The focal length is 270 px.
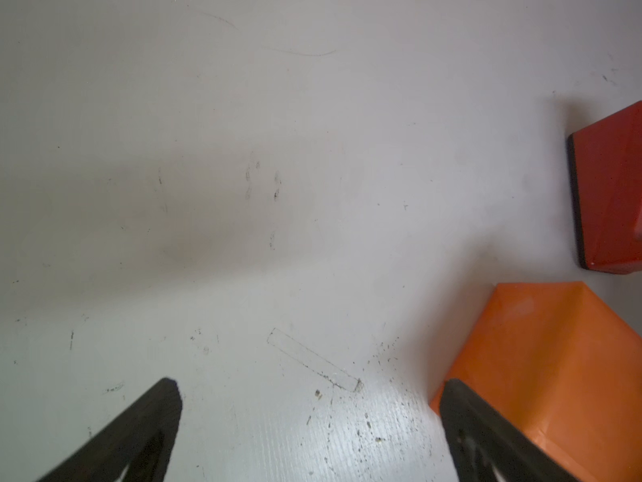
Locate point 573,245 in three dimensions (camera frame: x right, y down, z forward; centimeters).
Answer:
(28.1, 0.4, 31.0)

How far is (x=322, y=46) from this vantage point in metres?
0.279

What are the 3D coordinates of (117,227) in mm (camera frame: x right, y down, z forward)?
(-162, -10, 206)

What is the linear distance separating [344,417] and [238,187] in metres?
0.202

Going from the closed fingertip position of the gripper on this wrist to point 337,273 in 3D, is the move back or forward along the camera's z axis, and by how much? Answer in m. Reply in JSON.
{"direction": "forward", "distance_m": 0.147}

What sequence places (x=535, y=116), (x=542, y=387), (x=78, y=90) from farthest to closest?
(x=535, y=116) → (x=78, y=90) → (x=542, y=387)

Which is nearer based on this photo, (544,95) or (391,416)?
(391,416)

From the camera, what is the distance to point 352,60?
0.933ft

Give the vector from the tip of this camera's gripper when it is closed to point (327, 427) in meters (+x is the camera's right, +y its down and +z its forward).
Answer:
(0.009, 0.090, 0.124)

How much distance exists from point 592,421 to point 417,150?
235mm

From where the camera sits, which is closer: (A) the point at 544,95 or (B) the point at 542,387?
(B) the point at 542,387

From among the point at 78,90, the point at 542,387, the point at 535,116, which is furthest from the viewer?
the point at 535,116

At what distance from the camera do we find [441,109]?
300 millimetres

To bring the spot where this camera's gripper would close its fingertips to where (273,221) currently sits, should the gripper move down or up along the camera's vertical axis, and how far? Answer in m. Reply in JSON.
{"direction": "up", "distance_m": 0.067}

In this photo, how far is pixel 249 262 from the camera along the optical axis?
22.5cm

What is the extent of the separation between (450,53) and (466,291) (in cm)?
25.4

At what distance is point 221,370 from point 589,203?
407 millimetres

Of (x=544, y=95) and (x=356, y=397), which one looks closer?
(x=356, y=397)

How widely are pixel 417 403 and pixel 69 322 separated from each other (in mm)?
284

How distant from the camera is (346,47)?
0.285 metres

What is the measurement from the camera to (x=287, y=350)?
0.724ft

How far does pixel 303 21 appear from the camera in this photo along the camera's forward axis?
0.279m

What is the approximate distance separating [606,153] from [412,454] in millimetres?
350

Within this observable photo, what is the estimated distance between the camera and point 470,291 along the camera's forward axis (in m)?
0.269

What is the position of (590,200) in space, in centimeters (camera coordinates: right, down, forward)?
(29.5, -4.2, 30.6)

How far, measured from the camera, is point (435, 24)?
1.048 ft

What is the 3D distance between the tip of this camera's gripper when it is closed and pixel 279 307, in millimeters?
135
